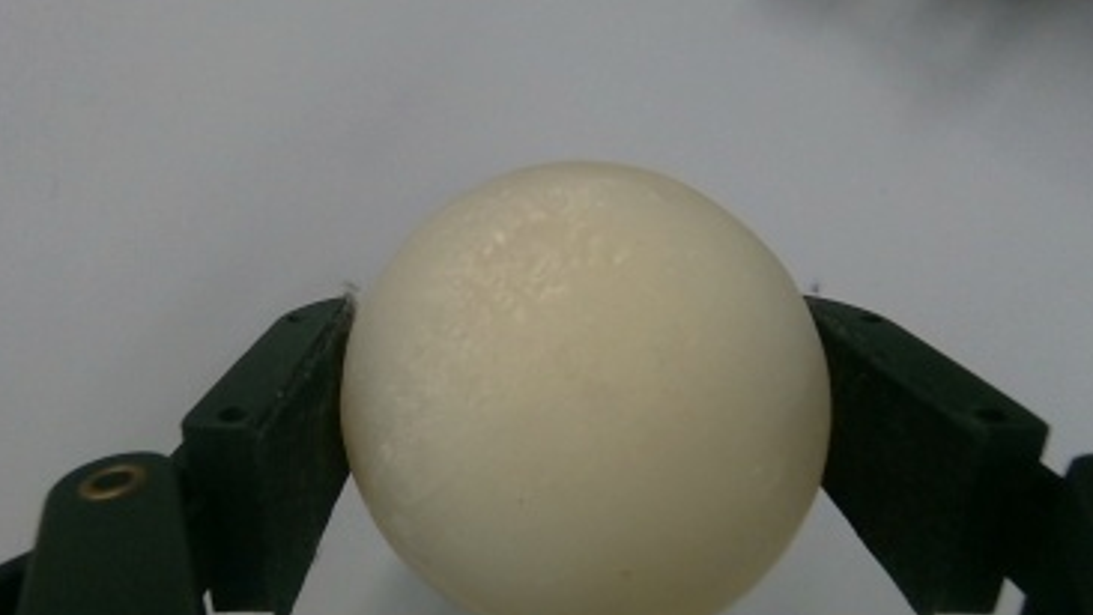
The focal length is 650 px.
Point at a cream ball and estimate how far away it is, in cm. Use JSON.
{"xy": [586, 383], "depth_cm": 7.4}
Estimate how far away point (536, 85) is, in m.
0.210
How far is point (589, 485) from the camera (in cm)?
7.2
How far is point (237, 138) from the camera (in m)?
0.207
